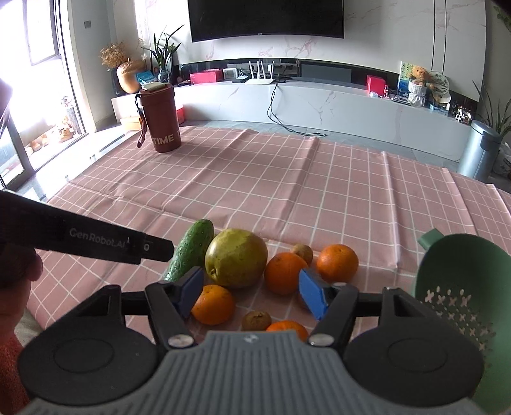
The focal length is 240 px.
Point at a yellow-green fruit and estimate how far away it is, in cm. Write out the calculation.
Position in the image: (236, 255)
Endpoints: (206, 253), (266, 263)
Span in the image = √((266 − 206)² + (263 − 253)²) = 61 px
Real span ≈ 6.1 cm
Distance from the camera = focal length × real span / span in the image = 240 × 6.1 / 61 = 24.0 cm
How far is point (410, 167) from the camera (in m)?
0.436
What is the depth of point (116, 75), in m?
1.874
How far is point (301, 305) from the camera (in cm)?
23.6
